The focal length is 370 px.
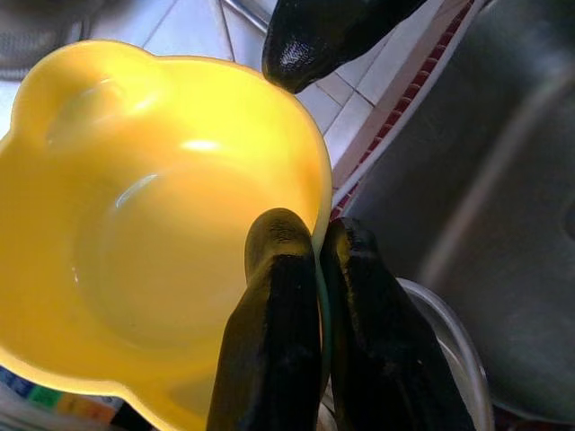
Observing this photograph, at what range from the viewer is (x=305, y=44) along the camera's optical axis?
0.112 metres

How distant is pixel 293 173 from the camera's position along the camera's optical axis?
138 mm

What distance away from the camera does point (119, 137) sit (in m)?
0.157

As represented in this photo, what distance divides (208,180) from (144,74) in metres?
0.049

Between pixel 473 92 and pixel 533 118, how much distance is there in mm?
84

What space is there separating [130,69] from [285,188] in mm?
77

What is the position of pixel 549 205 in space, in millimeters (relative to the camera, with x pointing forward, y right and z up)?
(379, 272, 12)

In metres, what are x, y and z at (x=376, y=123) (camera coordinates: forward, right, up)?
(0.465, 0.112, 0.119)

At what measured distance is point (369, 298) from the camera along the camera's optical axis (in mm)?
65

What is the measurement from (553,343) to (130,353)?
33.3cm

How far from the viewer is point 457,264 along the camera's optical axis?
0.428 metres

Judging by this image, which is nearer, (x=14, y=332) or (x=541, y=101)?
(x=14, y=332)

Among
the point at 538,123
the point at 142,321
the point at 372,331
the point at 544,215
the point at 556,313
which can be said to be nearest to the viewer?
the point at 372,331

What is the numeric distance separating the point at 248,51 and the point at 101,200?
357 millimetres

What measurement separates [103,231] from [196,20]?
1.220 feet

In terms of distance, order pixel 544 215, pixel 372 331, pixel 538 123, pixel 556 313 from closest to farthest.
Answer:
1. pixel 372 331
2. pixel 556 313
3. pixel 544 215
4. pixel 538 123

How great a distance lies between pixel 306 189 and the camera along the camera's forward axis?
127mm

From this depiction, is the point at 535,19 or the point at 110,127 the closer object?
the point at 110,127

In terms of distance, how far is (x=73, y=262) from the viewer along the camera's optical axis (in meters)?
0.146

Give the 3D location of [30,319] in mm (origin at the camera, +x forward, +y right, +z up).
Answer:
(117, -83, -33)

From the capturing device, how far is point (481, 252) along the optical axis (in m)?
0.411

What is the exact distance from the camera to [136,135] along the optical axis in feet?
0.517

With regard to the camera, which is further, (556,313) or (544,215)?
(544,215)
